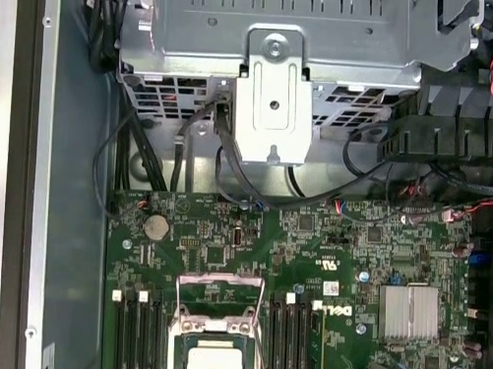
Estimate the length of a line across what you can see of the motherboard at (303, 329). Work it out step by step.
True span ≈ 30.1 cm
Edges: (103, 320), (466, 337)
Span in the image = √((466 - 103)² + (337 - 320)²) = 363 px
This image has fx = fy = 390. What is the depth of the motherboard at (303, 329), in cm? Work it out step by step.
Distance from the camera = focal length · true span / span in the image = 390 · 30.1 / 363 = 32.3 cm
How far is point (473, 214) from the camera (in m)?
0.322
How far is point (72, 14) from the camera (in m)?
0.220
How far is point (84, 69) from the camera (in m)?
0.245
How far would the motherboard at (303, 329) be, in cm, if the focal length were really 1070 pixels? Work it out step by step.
Distance from the camera = focal length · true span / span in the image = 1070 · 30.1 / 363 = 88.7 cm
